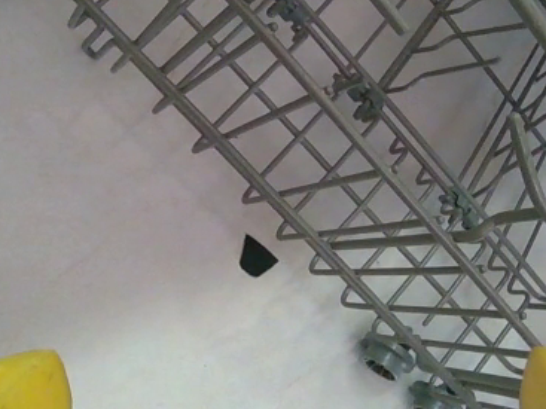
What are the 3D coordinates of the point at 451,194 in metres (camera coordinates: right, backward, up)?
(0.129, -0.422, 0.008)

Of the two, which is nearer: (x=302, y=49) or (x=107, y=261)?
(x=107, y=261)

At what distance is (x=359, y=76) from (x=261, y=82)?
0.215ft

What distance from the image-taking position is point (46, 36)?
31.5cm

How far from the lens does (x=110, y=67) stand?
0.331 meters

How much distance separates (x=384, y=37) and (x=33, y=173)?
0.247m

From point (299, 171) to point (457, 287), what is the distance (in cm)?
15.4

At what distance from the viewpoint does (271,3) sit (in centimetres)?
35.7

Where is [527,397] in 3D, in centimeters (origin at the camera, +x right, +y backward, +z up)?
(4.0, -9.4, -3.1)

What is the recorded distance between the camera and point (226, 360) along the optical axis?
347mm

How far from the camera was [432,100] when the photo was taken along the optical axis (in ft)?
1.391

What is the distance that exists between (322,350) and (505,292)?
175mm

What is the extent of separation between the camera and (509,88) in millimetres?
458

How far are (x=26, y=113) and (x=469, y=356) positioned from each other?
0.345 meters

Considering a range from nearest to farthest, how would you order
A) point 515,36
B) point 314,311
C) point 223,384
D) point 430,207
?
point 223,384, point 314,311, point 430,207, point 515,36

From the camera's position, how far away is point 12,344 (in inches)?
11.55

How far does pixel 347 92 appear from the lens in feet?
1.265

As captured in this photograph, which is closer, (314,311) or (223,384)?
(223,384)

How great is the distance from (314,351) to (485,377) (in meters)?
0.104

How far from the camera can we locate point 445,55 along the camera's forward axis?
43.1 cm

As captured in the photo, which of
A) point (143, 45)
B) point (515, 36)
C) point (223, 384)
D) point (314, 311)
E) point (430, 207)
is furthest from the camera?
point (515, 36)

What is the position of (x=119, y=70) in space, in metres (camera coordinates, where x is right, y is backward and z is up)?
(-0.088, -0.333, 0.077)

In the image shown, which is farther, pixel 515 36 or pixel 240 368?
pixel 515 36
